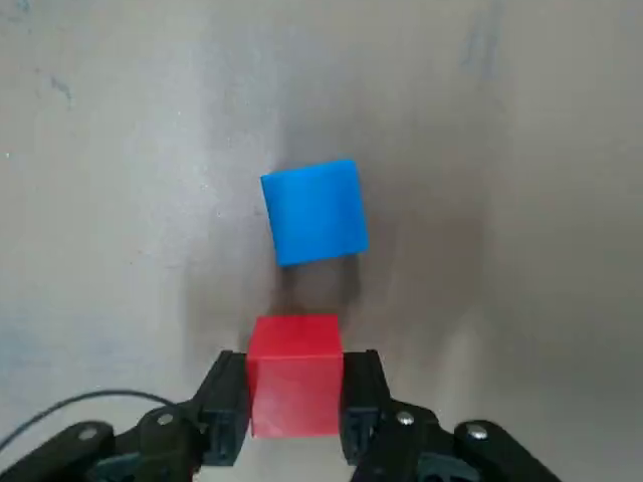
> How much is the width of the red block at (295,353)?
31 millimeters
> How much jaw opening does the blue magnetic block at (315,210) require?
34 millimeters
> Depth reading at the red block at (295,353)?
130 millimeters
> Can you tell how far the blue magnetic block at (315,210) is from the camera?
143 millimeters
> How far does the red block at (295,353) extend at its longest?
44 millimeters
